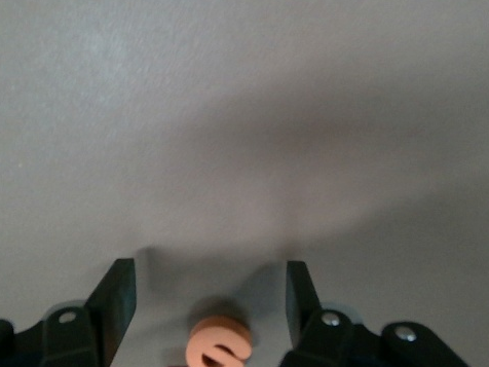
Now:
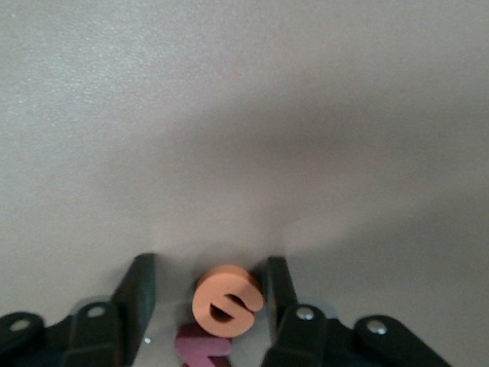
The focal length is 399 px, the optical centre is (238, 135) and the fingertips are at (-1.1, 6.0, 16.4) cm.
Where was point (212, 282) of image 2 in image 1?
[202, 334]
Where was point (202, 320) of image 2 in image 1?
out of view
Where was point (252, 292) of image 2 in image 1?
[239, 342]
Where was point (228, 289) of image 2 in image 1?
[217, 340]
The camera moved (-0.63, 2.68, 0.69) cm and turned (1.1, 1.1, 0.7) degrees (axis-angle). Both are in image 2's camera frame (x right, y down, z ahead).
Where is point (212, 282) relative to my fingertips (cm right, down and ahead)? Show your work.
Same point in image 1: (202, 334)
Lens distortion: small
Corrected for the turn = (202, 334) rotated by (-1.1, -1.1, -0.7) degrees = (196, 345)
Disparity in y = 345 - 282 = 63 px
Pixels from centre = 345 - 135 = 210 px
Depth = (focal length * move down - pixels from centre * move ahead) / disparity = (399 * 2.68 - 210 * 0.69) / 63 = (1069.32 - 144.9) / 63 = 924.42 / 63 = 14.7 cm
Right of the camera = (x - centre x) * depth / focal length = (212 - 238) * 14.7 / 399 = -1.0 cm
Down from the camera = (y - centre y) * depth / focal length = (282 - 135) * 14.7 / 399 = 5.4 cm
Offset = (right, down, depth) - fingertips = (-1.0, 5.4, 14.7) - (-1.1, 6.0, 16.4) = (0.1, -0.6, -1.7) cm
If I closed now, would that point be between the fingertips? yes
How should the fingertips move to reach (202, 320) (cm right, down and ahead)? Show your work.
Same point in image 1: out of view, so can't triangulate
Estimated depth ≈ 14.9 cm
Right of the camera = (x - centre x) * depth / focal length = (202 - 238) * 14.9 / 399 = -1.3 cm
Down from the camera = (y - centre y) * depth / focal length = (320 - 135) * 14.9 / 399 = 6.9 cm
Offset = (right, down, depth) - fingertips = (-1.3, 6.9, 14.9) - (-1.1, 6.0, 16.4) = (-0.2, 0.9, -1.5) cm
If I closed now, would that point be between the fingertips? yes
